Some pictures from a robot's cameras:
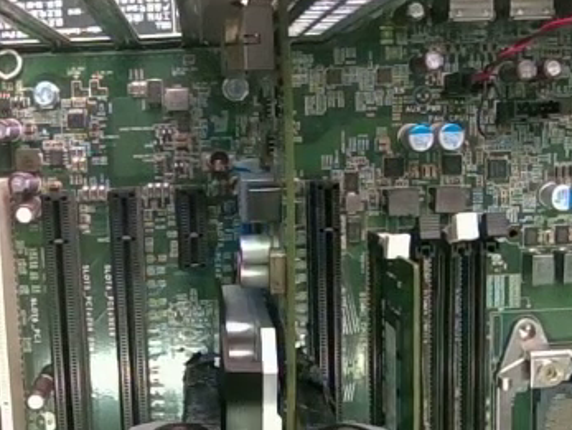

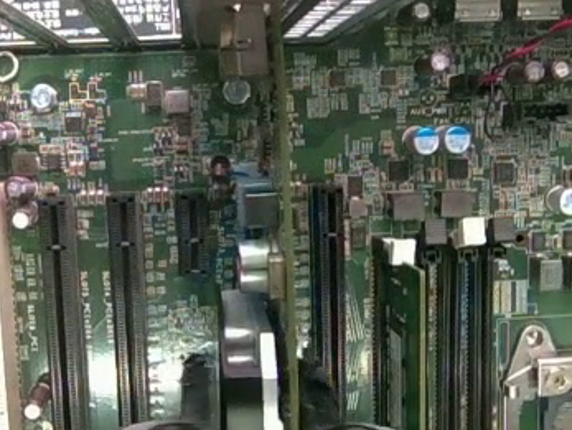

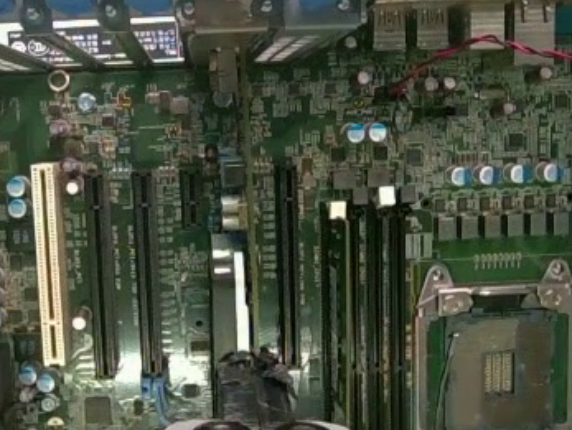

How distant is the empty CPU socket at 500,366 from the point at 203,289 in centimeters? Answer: 14
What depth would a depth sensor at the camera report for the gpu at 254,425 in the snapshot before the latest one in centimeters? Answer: 13
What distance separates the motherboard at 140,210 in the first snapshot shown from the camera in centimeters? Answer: 20
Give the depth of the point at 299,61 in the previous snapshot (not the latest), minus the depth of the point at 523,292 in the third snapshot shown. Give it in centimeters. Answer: -10
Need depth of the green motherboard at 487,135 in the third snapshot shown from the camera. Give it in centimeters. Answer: 30
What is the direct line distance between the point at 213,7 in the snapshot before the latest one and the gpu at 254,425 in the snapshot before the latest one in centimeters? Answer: 8
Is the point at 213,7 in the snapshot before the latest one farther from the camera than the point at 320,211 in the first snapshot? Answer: No
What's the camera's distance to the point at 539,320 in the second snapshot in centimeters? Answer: 22
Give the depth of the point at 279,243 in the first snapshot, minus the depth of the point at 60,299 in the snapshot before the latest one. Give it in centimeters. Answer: -5
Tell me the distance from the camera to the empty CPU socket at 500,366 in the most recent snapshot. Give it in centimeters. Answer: 31
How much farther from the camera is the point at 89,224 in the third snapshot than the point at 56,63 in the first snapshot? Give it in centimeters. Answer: 8
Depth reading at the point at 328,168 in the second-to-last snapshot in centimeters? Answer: 20
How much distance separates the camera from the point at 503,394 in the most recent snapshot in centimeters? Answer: 31
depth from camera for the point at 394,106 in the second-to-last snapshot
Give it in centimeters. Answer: 20
